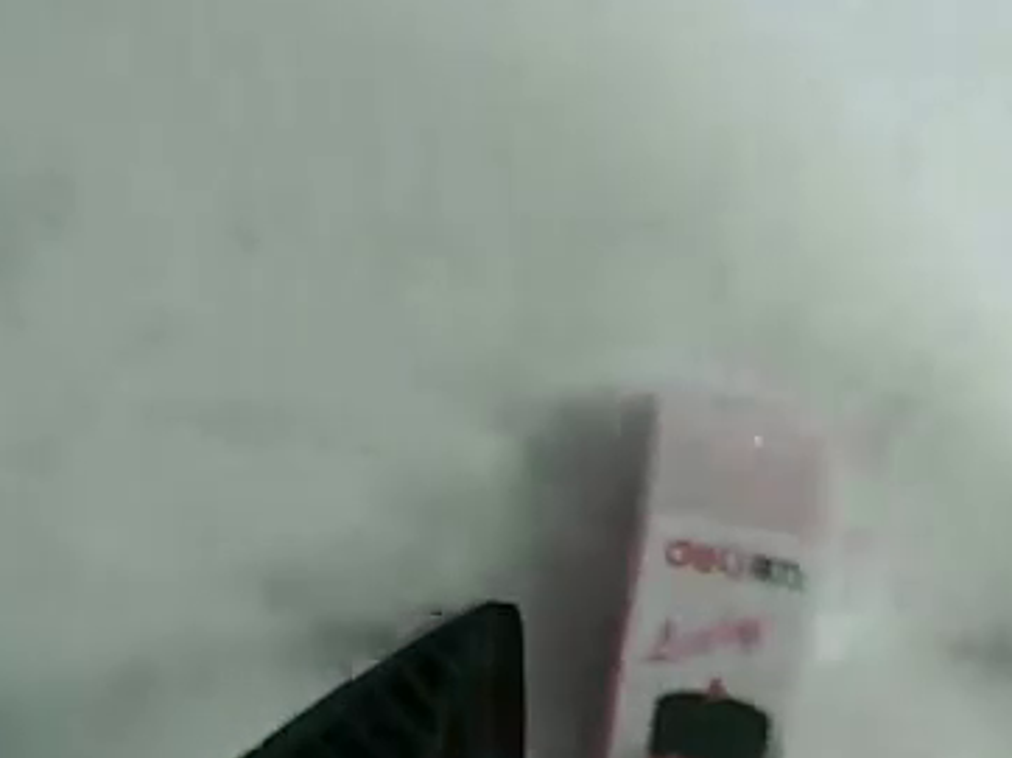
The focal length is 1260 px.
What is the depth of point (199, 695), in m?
0.130
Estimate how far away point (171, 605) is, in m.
0.128
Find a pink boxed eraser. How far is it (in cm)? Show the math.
Position in the image: (717, 641)
Edge pixels: (608, 717), (779, 745)
Size in the image = √((779 − 608)² + (745 − 717)²) = 173 px
True size ≈ 1.7 cm
Depth = focal length × true size / size in the image = 1260 × 1.7 / 173 = 12.4 cm
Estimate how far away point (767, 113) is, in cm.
11.9
